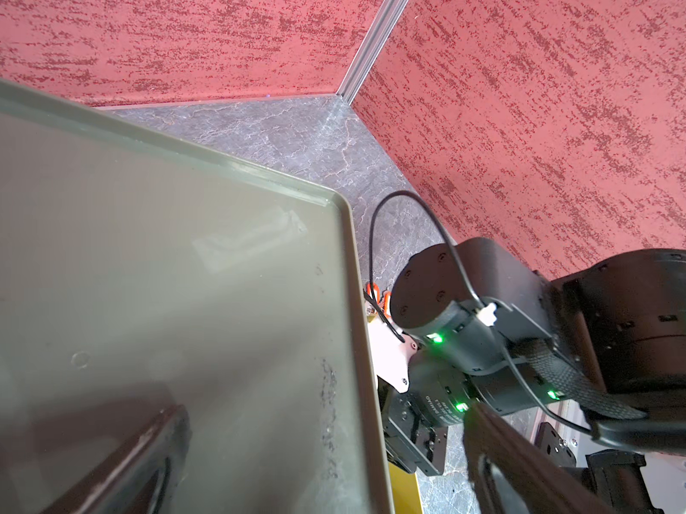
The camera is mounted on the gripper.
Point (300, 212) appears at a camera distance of 16.3 cm.
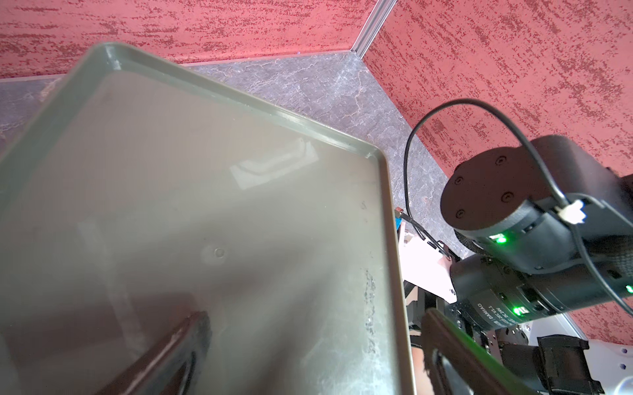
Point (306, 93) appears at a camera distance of 50.6 cm.
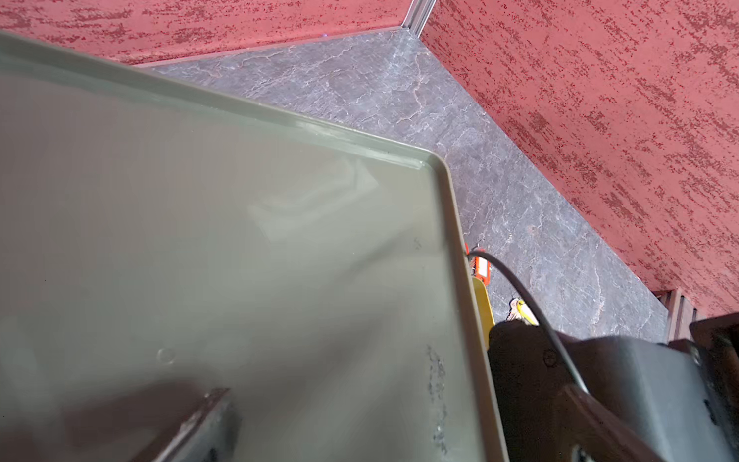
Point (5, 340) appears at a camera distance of 9.5 cm.
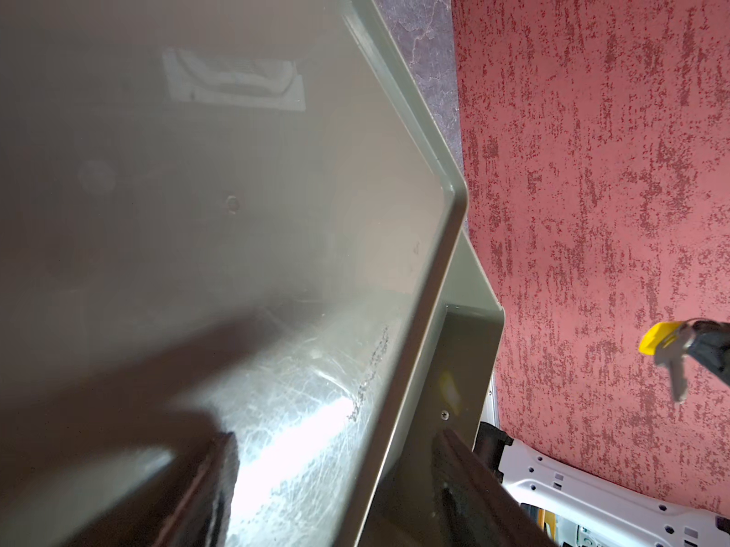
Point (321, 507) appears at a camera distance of 12.2 cm.
